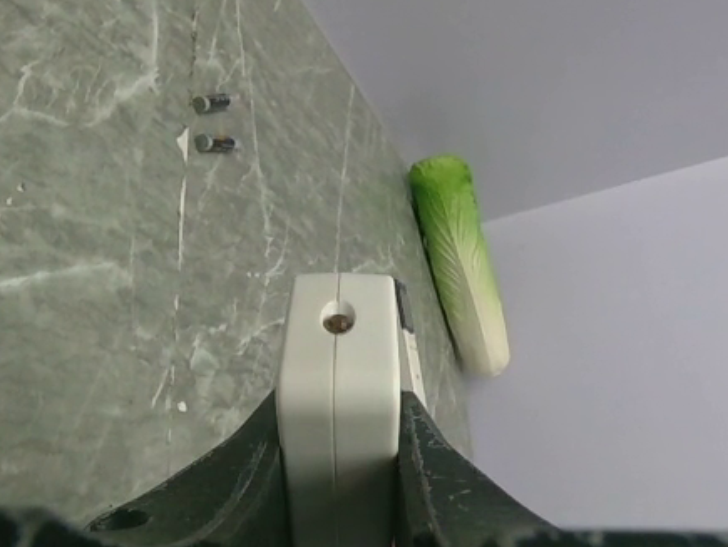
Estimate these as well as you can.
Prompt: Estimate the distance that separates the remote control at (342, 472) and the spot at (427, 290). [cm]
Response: 73.5 cm

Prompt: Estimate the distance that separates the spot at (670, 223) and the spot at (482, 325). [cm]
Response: 31.5 cm

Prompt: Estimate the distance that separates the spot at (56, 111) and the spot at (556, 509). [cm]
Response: 74.2 cm

